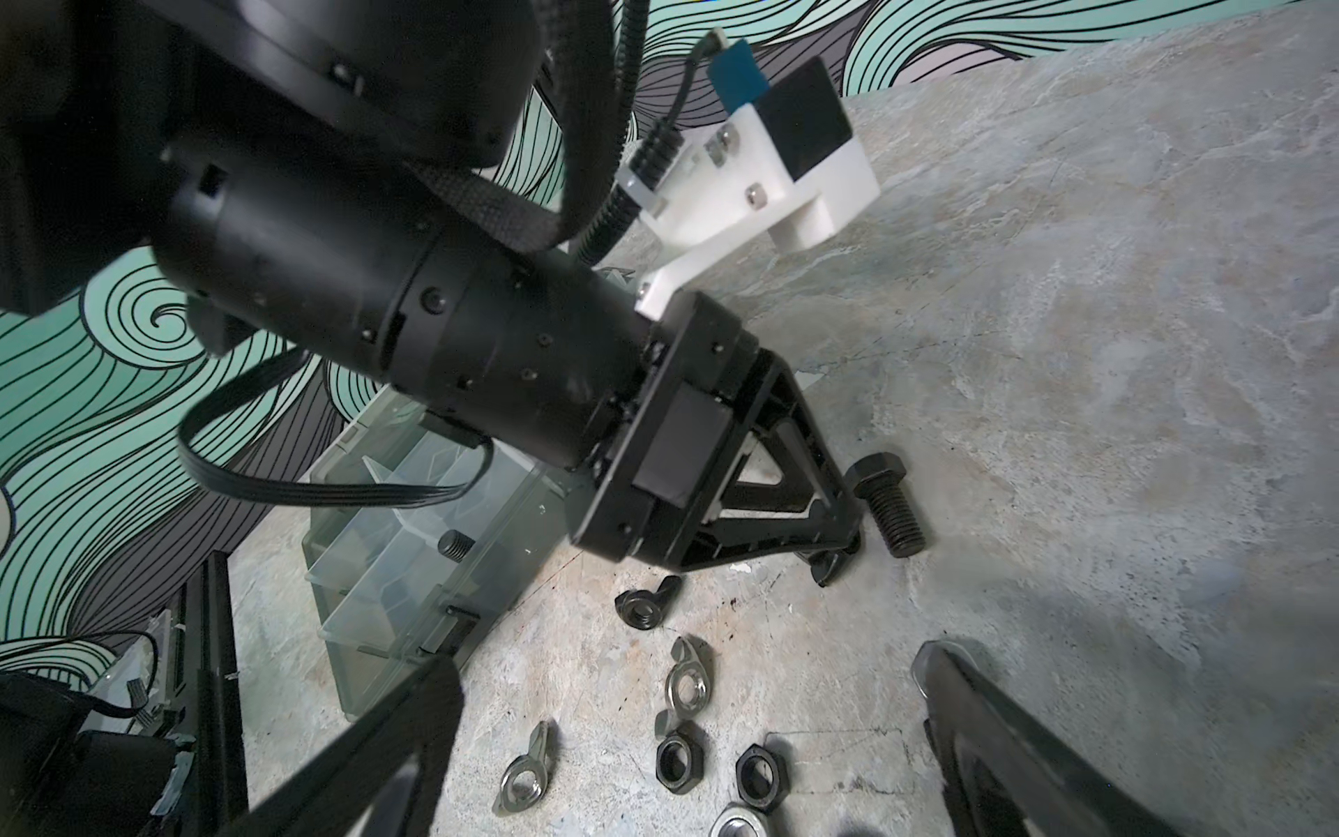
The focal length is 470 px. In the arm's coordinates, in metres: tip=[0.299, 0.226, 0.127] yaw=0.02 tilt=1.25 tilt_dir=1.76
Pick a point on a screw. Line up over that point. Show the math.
Screw: pixel (452, 543)
Going straight down, the gripper lands at: (827, 766)
Gap right in the image ≈ -0.200 m
Gap up in the image ≈ 0.114 m
Image right, in the arm's axes = (cos(yaw), sin(yaw)) = (cos(0.02), sin(0.02)) = (1.000, 0.020)
Image up, in the arm's axes = (-sin(yaw), cos(yaw)) = (-0.020, 1.000)
Move = gap right · image right + gap up · image up = -0.200 · (1.000, 0.020) + 0.114 · (-0.020, 1.000) = (-0.202, 0.110) m
New position = tip + move = (0.299, 0.226) + (-0.202, 0.110) = (0.097, 0.336) m
Length of the move = √((-0.202)² + 0.110²) = 0.230 m
Already lined up (within 0.02 m)? 0.230 ≥ 0.02, so no
